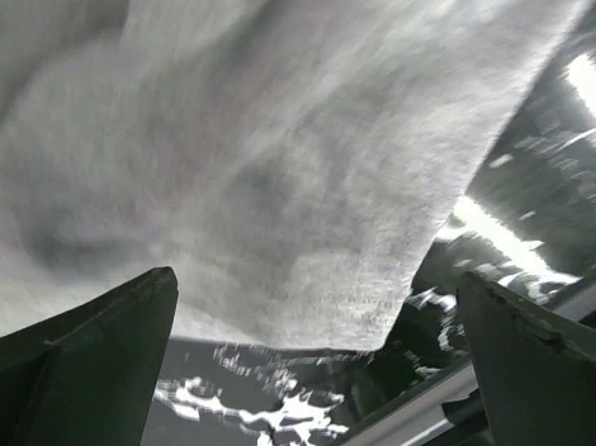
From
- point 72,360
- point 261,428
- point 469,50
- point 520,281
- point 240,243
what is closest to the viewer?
point 72,360

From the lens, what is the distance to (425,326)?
0.214 meters

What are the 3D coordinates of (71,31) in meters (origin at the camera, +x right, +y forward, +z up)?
(-0.055, 0.121, 0.047)

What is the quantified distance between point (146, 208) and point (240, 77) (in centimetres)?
4.6

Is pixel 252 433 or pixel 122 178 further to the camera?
pixel 252 433

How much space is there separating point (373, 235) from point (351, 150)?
0.096 feet

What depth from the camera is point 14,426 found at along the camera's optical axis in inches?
2.94

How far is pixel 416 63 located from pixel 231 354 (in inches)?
5.69

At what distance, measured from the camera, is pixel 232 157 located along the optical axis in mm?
127

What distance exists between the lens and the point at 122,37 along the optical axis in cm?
12.3

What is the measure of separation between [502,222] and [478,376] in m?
0.069

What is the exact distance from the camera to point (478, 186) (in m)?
0.167

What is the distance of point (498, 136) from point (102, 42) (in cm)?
11.8

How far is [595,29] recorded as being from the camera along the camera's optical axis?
0.134 m

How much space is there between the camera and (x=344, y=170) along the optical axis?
0.426ft

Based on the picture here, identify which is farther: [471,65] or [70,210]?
[70,210]

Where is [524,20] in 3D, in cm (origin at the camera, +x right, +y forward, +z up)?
(5.7, 12.1, 5.1)

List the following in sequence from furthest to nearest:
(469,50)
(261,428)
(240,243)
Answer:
(261,428), (240,243), (469,50)

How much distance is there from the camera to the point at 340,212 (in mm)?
138

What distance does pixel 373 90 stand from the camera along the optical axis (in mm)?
118

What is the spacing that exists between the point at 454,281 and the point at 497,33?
0.355ft

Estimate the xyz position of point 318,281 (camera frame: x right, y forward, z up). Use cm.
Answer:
(0.7, 15.3, -1.8)

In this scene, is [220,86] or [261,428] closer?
[220,86]
